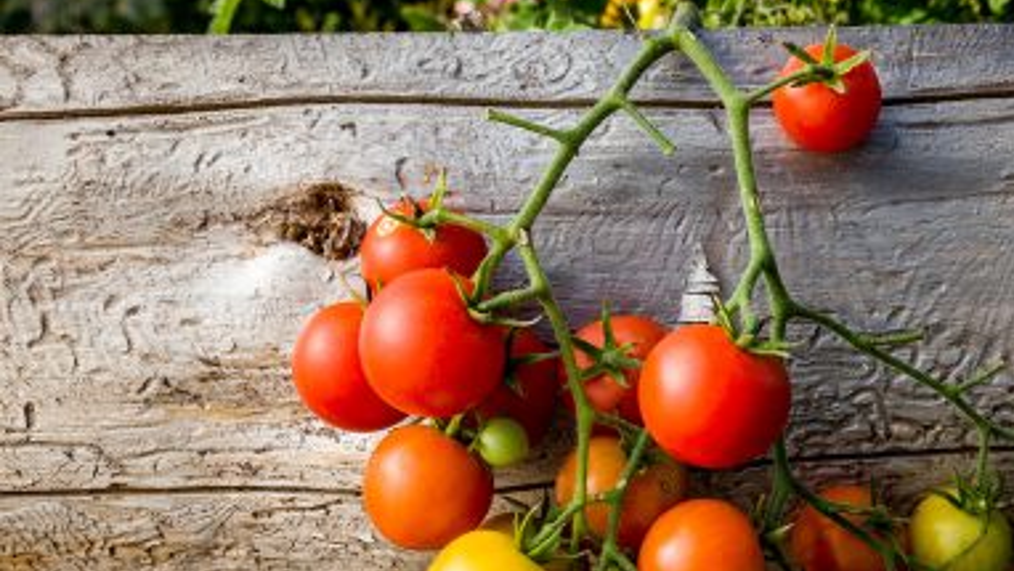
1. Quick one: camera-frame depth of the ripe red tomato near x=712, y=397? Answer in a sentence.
Along the camera's viewing axis, the ripe red tomato near x=712, y=397 is 575 millimeters out.
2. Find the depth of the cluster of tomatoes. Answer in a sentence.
The distance from the camera to the cluster of tomatoes is 623 millimeters.
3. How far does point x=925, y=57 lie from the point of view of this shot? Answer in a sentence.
Point x=925, y=57 is at a depth of 690 millimeters.
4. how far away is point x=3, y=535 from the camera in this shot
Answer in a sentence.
Point x=3, y=535 sits 696 millimeters from the camera.
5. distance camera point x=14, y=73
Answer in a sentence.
Measured from the camera, point x=14, y=73 is 688 millimeters away.
